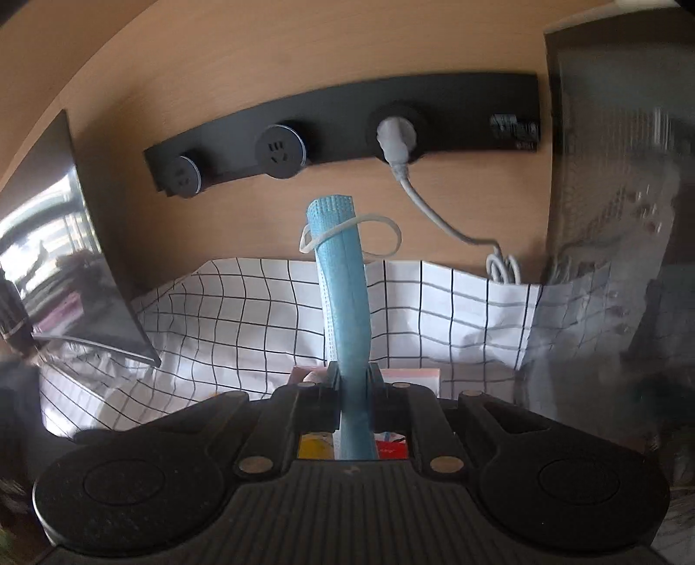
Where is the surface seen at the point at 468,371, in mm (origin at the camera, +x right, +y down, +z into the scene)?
(161, 105, 423)

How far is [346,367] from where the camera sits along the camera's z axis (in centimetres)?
11.6

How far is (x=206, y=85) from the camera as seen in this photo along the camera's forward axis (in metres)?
0.301

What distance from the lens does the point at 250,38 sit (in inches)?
10.20

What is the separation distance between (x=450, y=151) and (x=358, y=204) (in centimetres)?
12.1

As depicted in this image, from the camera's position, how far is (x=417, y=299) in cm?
40.4

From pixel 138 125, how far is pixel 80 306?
34.5 cm

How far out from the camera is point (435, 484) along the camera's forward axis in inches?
2.04

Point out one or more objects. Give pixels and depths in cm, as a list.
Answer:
- face mask (342, 296): 11.6 cm

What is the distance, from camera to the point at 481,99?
0.797ft

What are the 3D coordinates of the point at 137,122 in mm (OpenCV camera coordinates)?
(-318, -256, 344)

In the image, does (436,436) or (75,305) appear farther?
(75,305)

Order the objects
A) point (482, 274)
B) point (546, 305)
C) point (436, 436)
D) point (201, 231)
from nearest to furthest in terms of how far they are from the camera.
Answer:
point (436, 436), point (546, 305), point (482, 274), point (201, 231)

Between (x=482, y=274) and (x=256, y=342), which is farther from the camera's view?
(x=256, y=342)

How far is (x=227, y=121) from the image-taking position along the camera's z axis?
1.047ft

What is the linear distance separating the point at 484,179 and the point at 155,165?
43.3cm

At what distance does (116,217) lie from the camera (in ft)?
1.500

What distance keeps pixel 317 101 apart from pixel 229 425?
31.7cm
